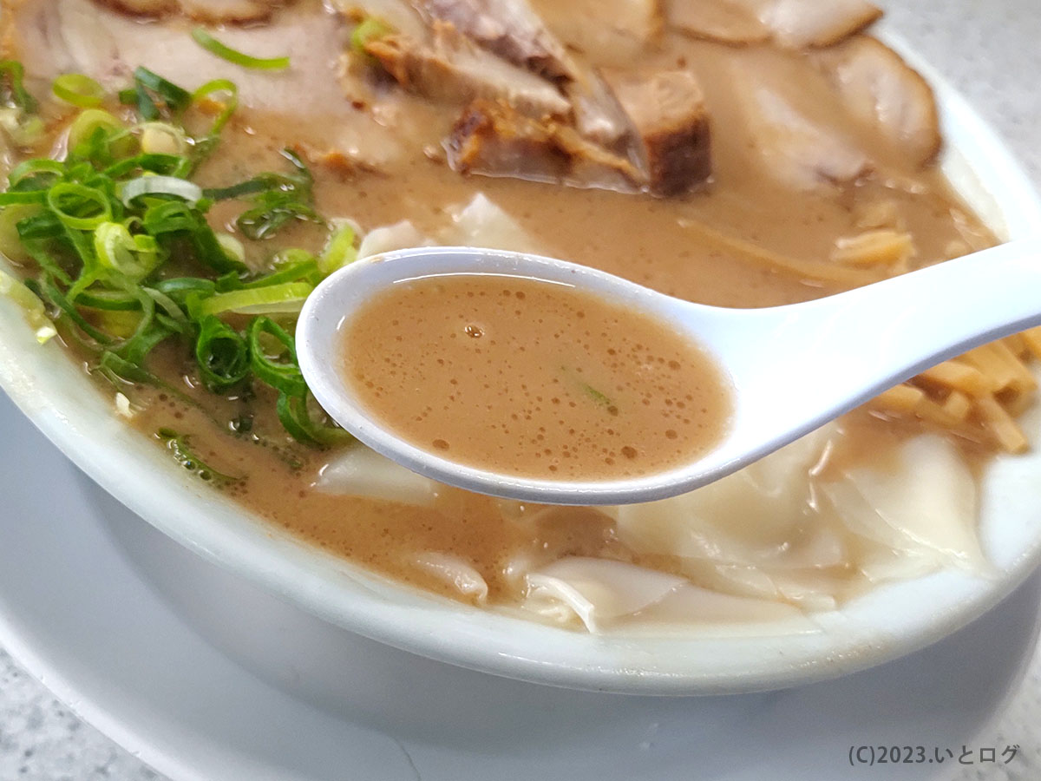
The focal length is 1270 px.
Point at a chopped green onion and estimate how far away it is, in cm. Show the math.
Pixel: (256, 300)
Endpoints: (188, 308), (310, 292)
Size in pixels = sqrt((310 - 188)^2 + (308 - 292)^2) = 123 px
Actual size: about 2.3 cm
Distance = focal length * actual size / size in pixels = 1270 * 2.3 / 123 = 23.7 cm
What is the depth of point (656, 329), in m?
0.249
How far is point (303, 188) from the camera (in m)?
0.283
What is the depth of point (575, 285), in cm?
25.0
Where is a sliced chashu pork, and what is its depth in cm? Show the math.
Pixel: (463, 73)
Endpoints: (365, 43), (569, 104)
Size in pixels = sqrt((569 - 365)^2 + (104 - 43)^2) = 213 px
Actual size: about 5.2 cm
Distance = focal length * actual size / size in pixels = 1270 * 5.2 / 213 = 31.0 cm
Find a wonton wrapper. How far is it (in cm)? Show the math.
Pixel: (644, 599)
Endpoints: (529, 587), (812, 624)
Size in pixels = sqrt((812 - 529)^2 + (624 - 587)^2) = 285 px
Actual size: about 5.0 cm
Distance = focal length * actual size / size in pixels = 1270 * 5.0 / 285 = 22.3 cm
